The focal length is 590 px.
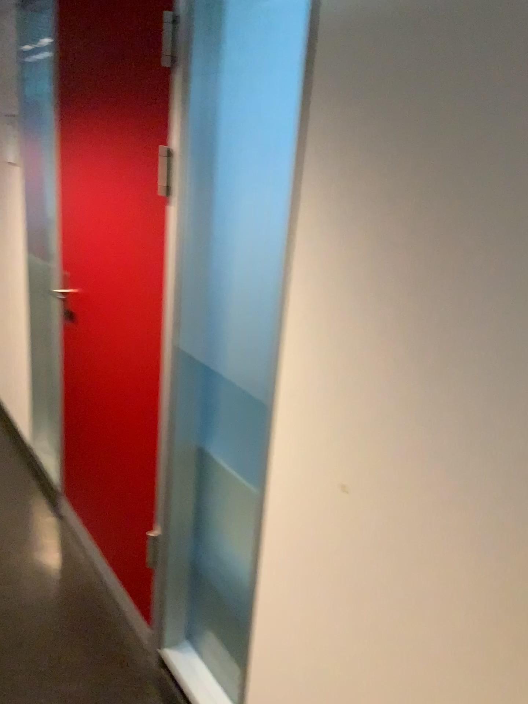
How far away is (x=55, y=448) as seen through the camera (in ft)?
8.64

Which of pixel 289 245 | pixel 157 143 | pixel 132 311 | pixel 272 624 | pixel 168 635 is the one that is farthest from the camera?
pixel 168 635

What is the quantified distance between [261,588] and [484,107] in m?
1.00

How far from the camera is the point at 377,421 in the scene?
39.4 inches

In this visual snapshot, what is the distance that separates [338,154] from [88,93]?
1.27 metres

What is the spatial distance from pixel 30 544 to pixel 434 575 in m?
2.01

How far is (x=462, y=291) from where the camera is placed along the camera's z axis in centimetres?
83

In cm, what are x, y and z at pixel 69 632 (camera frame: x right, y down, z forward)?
(-67, 99, 200)

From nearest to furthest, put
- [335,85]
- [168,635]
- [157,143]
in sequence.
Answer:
1. [335,85]
2. [157,143]
3. [168,635]

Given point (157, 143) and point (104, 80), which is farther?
point (104, 80)

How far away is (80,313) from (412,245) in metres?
1.51

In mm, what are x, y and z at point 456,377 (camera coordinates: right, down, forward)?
(280, 47, 846)

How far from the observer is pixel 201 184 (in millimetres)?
1513

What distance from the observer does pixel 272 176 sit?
1155 mm

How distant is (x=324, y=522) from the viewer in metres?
1.13

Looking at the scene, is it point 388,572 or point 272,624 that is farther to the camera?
point 272,624

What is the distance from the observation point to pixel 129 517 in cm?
196

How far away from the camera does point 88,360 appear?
214cm

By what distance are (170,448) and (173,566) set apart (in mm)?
403

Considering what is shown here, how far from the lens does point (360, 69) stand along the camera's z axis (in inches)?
36.5

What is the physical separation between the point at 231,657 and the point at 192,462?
0.55 meters

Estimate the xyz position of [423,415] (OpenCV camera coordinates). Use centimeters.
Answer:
(25, 11, 90)

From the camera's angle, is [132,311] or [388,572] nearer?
[388,572]
